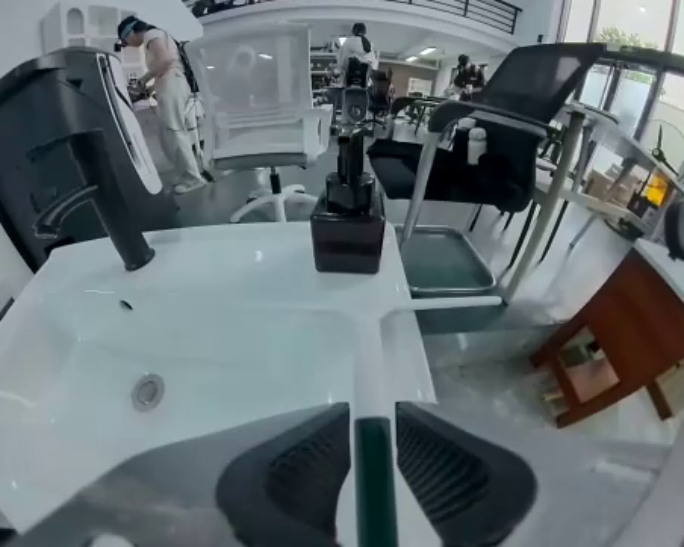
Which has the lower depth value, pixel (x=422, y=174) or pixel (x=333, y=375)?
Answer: pixel (x=333, y=375)
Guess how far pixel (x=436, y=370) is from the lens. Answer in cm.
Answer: 80.9
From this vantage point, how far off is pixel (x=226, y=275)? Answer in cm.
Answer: 23.9
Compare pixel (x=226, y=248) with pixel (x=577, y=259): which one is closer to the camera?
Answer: pixel (x=226, y=248)
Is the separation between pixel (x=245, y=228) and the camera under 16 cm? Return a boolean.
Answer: False
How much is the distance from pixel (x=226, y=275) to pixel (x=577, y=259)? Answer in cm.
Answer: 182.3
